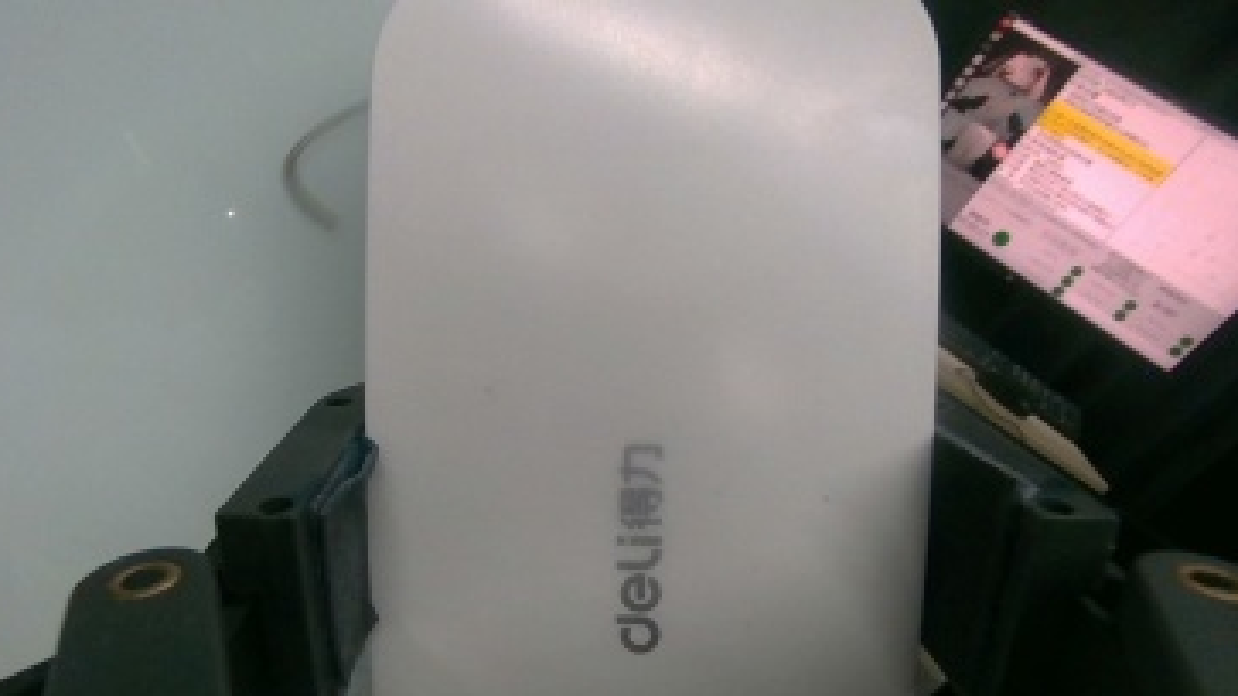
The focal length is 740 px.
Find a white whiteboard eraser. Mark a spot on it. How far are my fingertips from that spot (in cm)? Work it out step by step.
Where the fingertips would meet: at (626, 452), depth ≈ 11.2 cm
White whiteboard eraser: at (649, 394), depth ≈ 8.4 cm
Forward = object depth − fingertip depth = 8.4 − 11.2 = -2.8 cm
Right of the fingertips ≈ 0.0 cm
Down from the fingertips ≈ -0.8 cm
Total distance = √(forward² + right² + down²) = √((-2.8)² + 0.0² + (-0.8)²) = 2.9 cm
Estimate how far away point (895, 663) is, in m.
0.086
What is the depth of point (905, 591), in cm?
8.5
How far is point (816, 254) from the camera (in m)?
0.082
